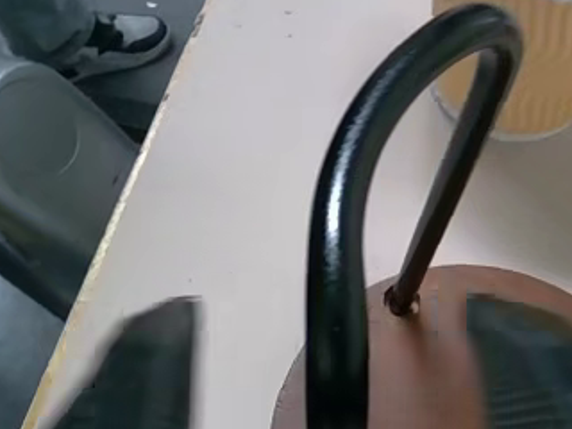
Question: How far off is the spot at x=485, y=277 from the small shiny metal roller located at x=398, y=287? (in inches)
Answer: The camera can't see the small shiny metal roller from here.

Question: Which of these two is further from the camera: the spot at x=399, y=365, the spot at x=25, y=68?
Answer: The spot at x=25, y=68

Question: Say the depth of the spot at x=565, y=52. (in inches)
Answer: 7.3 in

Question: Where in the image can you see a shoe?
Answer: x=108, y=34

